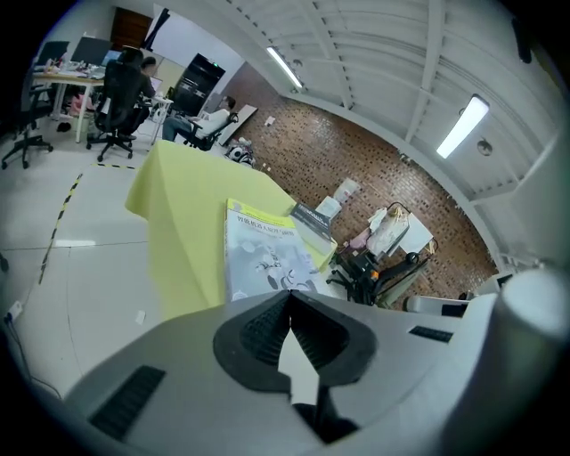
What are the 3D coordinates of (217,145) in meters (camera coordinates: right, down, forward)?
(-2.216, -2.565, 3.633)

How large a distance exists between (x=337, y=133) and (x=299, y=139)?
2.997 ft

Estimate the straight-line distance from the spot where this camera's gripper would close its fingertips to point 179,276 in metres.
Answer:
0.139

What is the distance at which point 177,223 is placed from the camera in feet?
0.575

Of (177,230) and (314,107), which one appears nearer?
(177,230)

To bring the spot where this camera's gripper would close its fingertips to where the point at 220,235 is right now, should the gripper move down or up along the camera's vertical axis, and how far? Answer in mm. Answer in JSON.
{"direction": "up", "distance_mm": 37}

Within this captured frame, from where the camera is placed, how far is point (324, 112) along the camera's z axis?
8.699ft

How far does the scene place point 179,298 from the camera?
11.4 centimetres

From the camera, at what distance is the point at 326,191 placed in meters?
2.682

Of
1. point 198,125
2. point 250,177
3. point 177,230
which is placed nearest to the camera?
point 177,230

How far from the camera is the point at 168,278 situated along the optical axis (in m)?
0.121

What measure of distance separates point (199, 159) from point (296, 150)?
3.136 m

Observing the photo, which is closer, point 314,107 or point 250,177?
point 250,177

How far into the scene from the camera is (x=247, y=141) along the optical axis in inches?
147.38

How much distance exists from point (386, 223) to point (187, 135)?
334.0 cm

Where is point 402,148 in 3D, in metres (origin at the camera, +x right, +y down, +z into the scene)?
(2.208, -1.505, 1.912)

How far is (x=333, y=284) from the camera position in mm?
1772

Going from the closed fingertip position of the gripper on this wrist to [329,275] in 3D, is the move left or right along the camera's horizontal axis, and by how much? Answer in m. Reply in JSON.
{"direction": "right", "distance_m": 0.625}

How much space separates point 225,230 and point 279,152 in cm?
359.2

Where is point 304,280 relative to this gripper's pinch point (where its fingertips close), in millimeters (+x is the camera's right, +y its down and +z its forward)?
(24, 50, 137)

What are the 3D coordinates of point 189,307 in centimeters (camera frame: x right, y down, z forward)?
(-10.7, 8.9, 11.4)

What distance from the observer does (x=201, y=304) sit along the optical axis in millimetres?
125

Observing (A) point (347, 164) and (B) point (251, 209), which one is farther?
(A) point (347, 164)

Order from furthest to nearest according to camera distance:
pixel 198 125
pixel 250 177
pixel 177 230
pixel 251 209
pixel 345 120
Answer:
1. pixel 345 120
2. pixel 198 125
3. pixel 250 177
4. pixel 251 209
5. pixel 177 230

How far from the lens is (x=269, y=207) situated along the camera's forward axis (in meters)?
0.441

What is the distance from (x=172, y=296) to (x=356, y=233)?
271.2 centimetres

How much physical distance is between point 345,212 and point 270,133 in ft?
10.031
